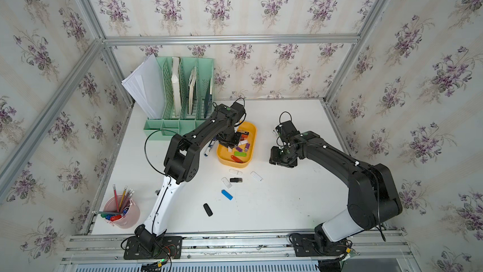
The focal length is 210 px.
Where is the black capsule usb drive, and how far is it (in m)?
(209, 212), 0.827 m
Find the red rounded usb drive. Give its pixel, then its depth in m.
(233, 157), 0.984 m
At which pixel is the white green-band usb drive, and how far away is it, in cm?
(238, 172), 93.2 cm
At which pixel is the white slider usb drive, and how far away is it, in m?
(220, 200), 0.860 m
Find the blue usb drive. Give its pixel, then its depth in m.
(223, 191), 0.882 m
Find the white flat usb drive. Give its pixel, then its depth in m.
(257, 178), 0.921 m
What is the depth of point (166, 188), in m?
0.626
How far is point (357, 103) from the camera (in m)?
1.035
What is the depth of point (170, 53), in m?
1.044
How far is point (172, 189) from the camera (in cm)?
62.2
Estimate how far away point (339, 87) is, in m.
1.172
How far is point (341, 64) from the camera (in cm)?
109.4
